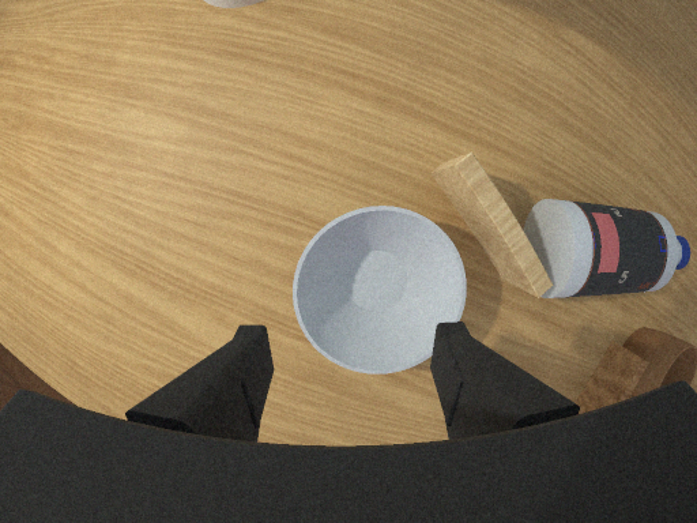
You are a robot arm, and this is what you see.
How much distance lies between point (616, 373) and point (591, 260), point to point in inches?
6
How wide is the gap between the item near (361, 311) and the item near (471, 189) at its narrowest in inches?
1
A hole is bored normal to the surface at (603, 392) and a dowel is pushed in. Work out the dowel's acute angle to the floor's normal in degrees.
90
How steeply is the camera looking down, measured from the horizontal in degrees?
79
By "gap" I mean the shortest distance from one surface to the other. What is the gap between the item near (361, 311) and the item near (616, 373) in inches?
7
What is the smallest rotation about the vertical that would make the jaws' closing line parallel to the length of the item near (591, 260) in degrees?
1
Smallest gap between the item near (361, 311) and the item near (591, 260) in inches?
2
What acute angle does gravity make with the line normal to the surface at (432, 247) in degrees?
53
